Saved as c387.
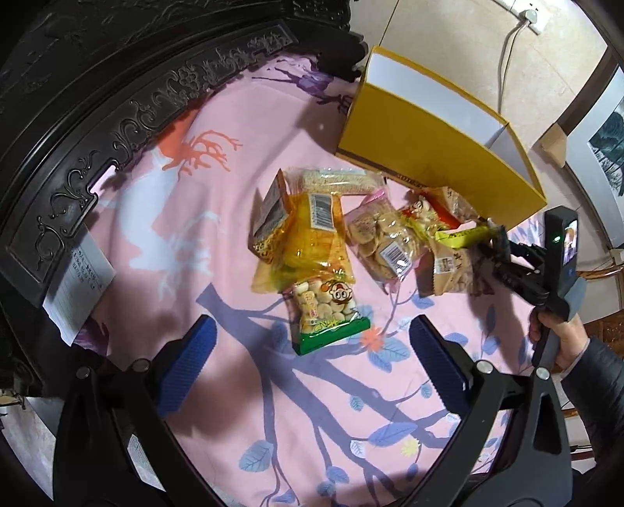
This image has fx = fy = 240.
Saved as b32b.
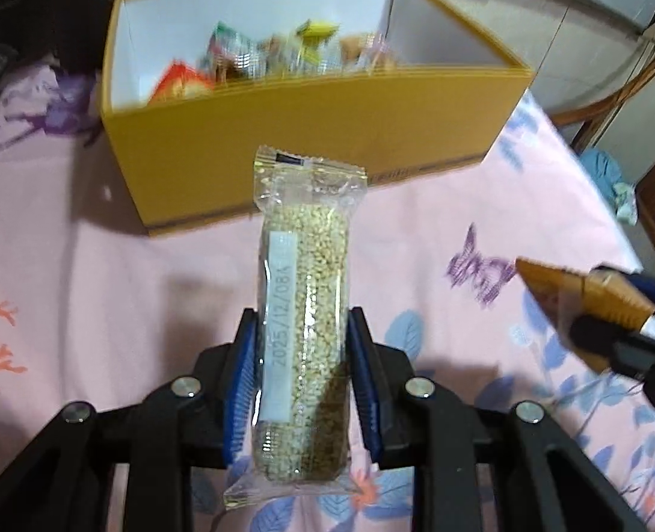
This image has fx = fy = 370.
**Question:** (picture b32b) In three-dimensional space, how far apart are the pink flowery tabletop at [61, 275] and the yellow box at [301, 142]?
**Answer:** About 20 cm.

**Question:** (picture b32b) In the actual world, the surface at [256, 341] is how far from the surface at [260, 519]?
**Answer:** Looks like 15 cm.

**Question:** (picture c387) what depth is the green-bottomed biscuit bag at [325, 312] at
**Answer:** Maybe 20 cm.

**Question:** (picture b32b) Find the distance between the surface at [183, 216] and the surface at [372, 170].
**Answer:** Looks like 15 cm.

